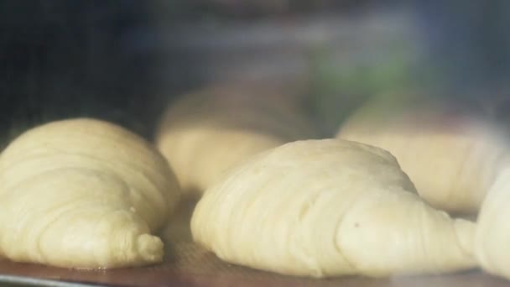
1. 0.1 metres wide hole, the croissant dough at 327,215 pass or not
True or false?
true
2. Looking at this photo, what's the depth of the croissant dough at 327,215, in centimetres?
39.5 centimetres
